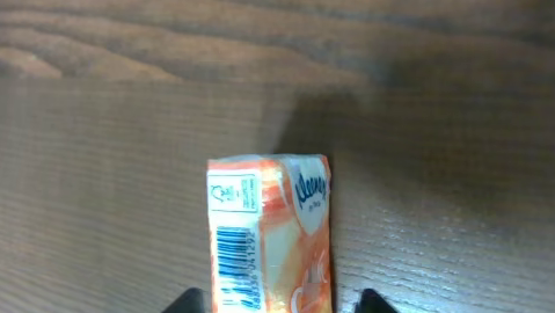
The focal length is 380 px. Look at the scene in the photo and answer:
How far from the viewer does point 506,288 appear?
0.415 ft

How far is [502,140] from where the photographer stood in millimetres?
127

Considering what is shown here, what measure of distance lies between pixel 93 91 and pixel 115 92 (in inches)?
0.59

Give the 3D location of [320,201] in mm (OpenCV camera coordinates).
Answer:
(15, 16, 134)

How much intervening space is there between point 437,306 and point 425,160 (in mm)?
54

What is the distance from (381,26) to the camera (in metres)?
0.141

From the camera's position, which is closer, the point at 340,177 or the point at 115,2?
the point at 340,177

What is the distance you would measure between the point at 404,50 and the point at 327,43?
0.029 metres

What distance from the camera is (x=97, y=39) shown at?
0.633 feet

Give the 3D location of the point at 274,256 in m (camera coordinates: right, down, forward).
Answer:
(-0.001, 0.028, 0.103)

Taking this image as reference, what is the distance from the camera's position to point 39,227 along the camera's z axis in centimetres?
21.2

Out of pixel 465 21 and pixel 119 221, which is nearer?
pixel 465 21

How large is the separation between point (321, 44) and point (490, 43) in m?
0.059

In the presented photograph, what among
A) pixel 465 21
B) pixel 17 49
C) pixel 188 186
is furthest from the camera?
pixel 17 49

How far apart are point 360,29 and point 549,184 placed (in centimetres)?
8.4

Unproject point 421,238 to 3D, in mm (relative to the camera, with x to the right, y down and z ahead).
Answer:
(53, 30, 137)

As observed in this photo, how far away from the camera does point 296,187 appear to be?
11.2 cm

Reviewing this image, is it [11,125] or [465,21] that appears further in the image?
[11,125]

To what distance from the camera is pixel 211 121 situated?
0.555 ft

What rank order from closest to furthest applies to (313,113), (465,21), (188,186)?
(465,21)
(313,113)
(188,186)

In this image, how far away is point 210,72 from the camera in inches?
6.66

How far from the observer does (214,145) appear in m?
0.169
